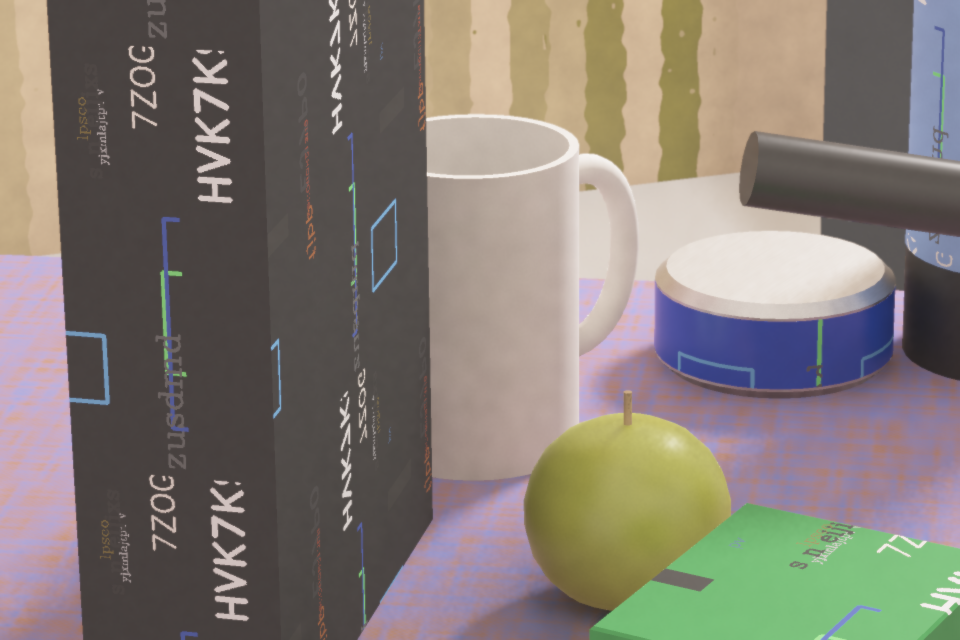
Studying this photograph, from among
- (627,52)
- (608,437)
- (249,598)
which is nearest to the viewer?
(249,598)

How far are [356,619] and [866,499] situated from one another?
190 millimetres

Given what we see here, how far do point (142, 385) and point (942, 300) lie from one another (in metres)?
0.379

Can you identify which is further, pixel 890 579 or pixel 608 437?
pixel 608 437

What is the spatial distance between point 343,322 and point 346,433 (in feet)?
0.111

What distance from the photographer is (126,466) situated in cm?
89.7

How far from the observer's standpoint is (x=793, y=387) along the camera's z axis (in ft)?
3.788

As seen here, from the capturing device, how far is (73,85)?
0.862 meters

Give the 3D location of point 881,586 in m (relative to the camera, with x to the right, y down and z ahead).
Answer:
(0.104, 0.069, 0.865)

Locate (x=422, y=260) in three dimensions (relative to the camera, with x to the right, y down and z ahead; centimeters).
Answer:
(-1.8, -1.8, 102.6)

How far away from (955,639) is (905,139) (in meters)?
2.786

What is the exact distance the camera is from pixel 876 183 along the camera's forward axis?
959 mm

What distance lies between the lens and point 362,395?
3.177 ft

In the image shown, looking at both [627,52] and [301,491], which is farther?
[627,52]

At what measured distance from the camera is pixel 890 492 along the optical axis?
108.3 centimetres

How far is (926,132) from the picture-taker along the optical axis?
1.158m

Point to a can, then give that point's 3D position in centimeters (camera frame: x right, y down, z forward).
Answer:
(774,314), at (10.1, -0.2, 114.6)

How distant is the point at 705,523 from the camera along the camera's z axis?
978 mm
